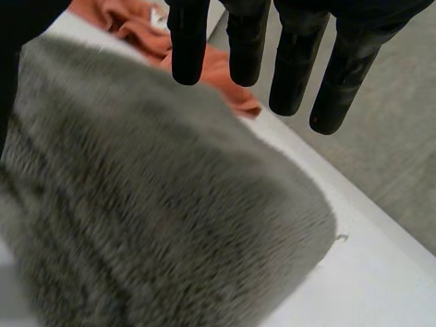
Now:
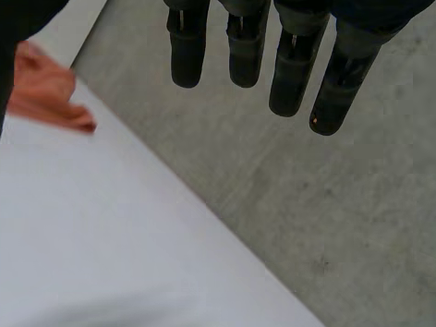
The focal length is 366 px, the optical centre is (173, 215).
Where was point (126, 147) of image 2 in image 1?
[280, 130]
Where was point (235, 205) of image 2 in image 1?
[399, 193]
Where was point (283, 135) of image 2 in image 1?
out of view
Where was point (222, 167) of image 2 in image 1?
[384, 151]
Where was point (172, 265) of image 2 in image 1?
[378, 261]
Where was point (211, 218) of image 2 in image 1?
[374, 207]
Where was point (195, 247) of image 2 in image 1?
[381, 240]
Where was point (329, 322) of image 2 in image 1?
out of view
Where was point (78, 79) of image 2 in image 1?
hidden
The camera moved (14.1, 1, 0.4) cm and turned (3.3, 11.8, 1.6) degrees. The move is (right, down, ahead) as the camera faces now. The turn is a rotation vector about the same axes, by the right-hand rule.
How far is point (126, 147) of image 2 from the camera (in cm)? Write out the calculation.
Same point in image 1: (280, 130)
Lens distortion: small
Without the rotation = (280, 130) rotated by (-3.3, -11.8, -1.6) degrees = (199, 153)
Parallax in x = 199 - 126 = 73 px
Pixels from centre = 199 - 173 = 26 px
Depth = (focal length * move right - pixels from centre * move ahead) / parallax = (366 * 14.1 - 26 * 0.4) / 73 = (5160.6 - 10.4) / 73 = 5150.2 / 73 = 70.6 cm
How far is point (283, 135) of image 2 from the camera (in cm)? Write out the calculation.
Same point in image 1: out of view, so can't triangulate
Estimated depth ≈ 65.8 cm
